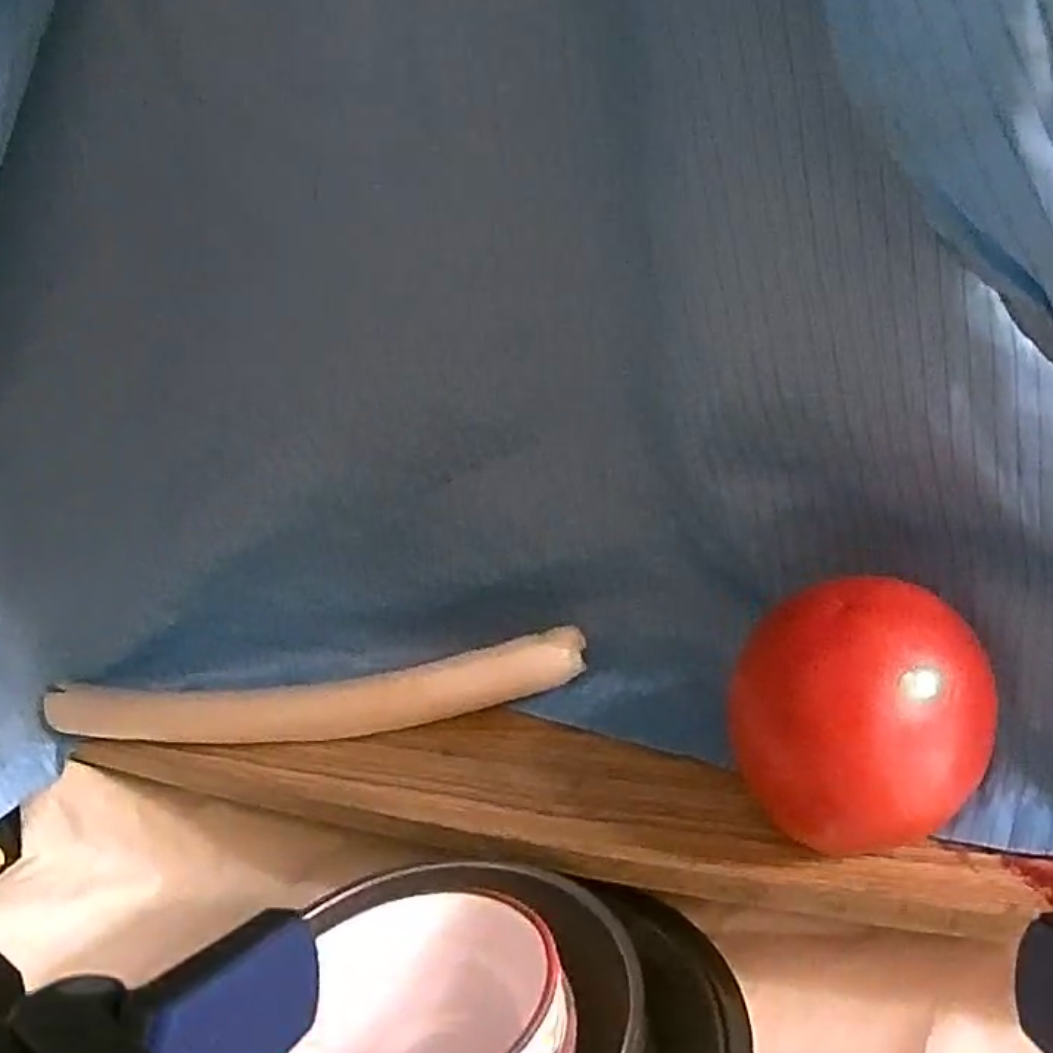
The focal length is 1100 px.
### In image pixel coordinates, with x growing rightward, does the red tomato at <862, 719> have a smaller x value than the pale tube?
No

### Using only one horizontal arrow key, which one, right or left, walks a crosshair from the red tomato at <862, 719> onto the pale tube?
Left

